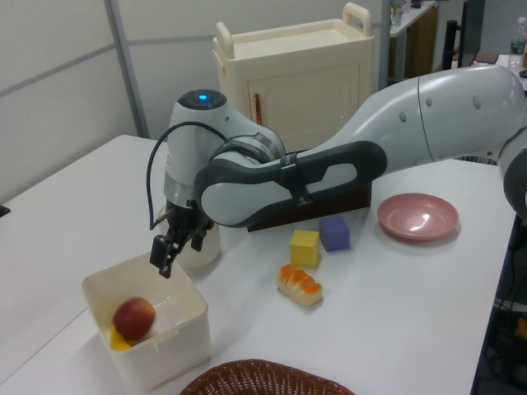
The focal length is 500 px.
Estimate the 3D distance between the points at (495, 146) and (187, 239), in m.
0.500
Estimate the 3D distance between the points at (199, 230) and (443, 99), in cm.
47.7
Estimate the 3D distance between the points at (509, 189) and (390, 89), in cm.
18.4
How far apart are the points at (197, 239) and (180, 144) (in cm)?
27.4
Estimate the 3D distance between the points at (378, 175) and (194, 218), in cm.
32.9
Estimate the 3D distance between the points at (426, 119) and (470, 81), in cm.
6.4
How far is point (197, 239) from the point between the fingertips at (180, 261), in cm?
5.0
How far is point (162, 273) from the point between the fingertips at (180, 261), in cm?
5.8
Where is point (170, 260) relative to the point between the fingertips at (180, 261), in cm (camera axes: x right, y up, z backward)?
-0.6, 1.1, 7.2
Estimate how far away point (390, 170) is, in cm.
62.5
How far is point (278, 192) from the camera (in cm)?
63.6
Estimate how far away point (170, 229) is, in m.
0.841
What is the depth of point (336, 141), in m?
0.612
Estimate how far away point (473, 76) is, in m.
0.580
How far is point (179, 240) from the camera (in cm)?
85.6
